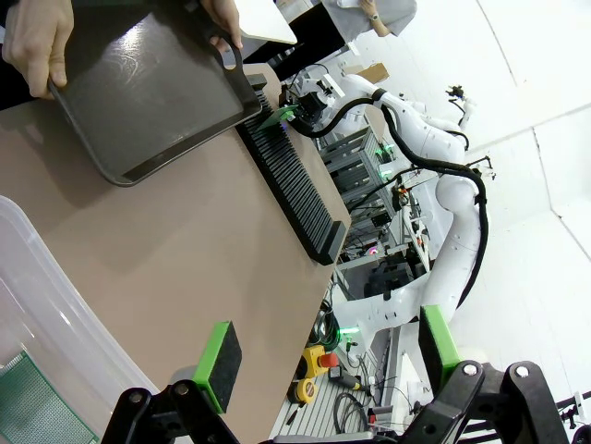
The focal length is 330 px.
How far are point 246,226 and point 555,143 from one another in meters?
4.578

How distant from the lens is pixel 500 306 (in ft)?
10.116

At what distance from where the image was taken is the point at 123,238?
1.266 feet

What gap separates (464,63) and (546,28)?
1271 millimetres

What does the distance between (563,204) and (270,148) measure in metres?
4.840

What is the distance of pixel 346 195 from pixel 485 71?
2523 millimetres

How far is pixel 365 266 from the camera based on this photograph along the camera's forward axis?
3363 millimetres

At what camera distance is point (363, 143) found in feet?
8.458

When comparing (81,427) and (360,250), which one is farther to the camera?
(360,250)

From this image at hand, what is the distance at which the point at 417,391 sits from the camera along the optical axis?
1.319 metres

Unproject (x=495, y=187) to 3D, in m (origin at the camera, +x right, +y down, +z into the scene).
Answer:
(2.714, -0.538, 3.968)

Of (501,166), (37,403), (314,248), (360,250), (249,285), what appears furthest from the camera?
(501,166)

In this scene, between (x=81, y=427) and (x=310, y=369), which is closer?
(x=81, y=427)

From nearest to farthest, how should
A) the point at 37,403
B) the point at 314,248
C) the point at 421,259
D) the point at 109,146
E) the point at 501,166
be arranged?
1. the point at 37,403
2. the point at 109,146
3. the point at 314,248
4. the point at 421,259
5. the point at 501,166

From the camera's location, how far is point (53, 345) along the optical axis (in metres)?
0.261

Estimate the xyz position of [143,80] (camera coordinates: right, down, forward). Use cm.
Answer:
(-21.9, -21.1, 42.0)

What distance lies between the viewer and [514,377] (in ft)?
0.253

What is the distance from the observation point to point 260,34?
1060 mm

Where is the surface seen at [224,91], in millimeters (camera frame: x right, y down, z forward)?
(-131, -254, 584)

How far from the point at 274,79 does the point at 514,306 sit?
336.7cm

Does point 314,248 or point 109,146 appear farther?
point 314,248

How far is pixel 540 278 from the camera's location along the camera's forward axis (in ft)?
9.818

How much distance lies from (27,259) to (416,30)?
166.64 inches
